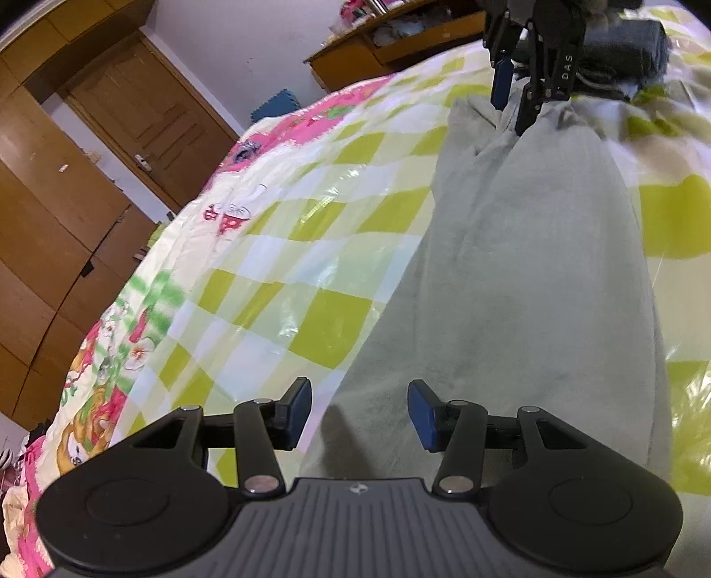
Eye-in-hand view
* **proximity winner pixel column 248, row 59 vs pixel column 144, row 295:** pixel column 144, row 295
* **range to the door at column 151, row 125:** 2.0 m
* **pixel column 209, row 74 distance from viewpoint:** 2.0 m
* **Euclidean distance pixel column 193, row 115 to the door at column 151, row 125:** 0.4 m
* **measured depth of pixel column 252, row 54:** 1.7 m
